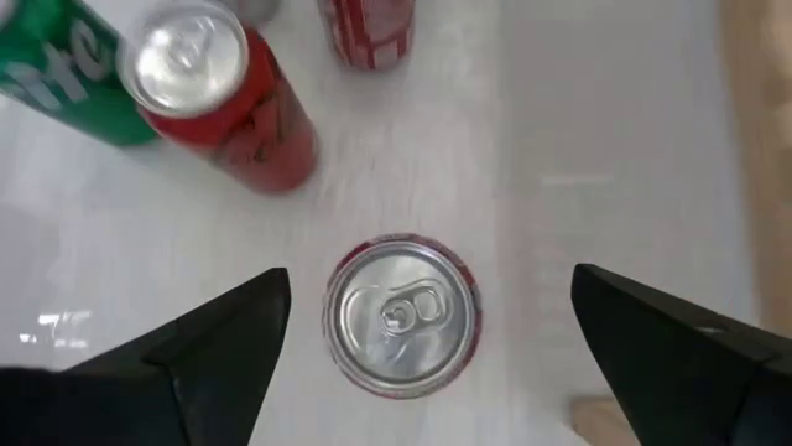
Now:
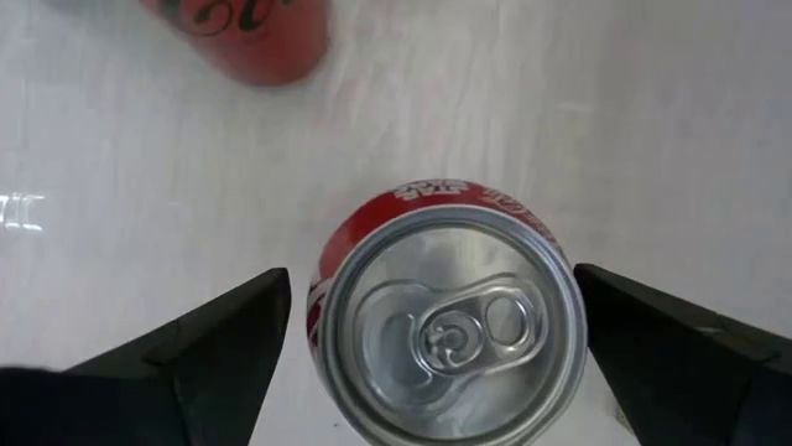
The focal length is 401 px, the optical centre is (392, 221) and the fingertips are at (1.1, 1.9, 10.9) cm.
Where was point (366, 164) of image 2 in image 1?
[349, 237]
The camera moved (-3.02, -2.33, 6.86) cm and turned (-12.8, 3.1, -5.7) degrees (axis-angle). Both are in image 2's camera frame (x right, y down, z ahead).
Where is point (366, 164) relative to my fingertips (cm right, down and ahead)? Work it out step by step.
In image 1: (349, 237)
Lens distortion: small
With the camera's turn undone = (349, 237) rotated by (12.8, -3.1, 5.7) degrees = (329, 141)
Disparity in x = 329 - 366 = -37 px
Pixels from centre = 329 - 392 = -63 px
Depth = (focal length · move right - pixels from centre · move ahead) / disparity = (401 · (-3.02) - (-63) · 6.86) / (-37) = (-1211.02 - (-432.18)) / (-37) = -778.84 / (-37) = 21.0 cm
Right of the camera = (x - centre x) · depth / focal length = (366 - 392) · 21.0 / 401 = -1.4 cm
Down from the camera = (y - centre y) · depth / focal length = (164 - 221) · 21.0 / 401 = -3.0 cm
Offset = (right, down, depth) - fingertips = (-1.4, -3.0, 21.0) - (1.1, 1.9, 10.9) = (-2.5, -4.9, 10.1) cm
Between the fingers? no
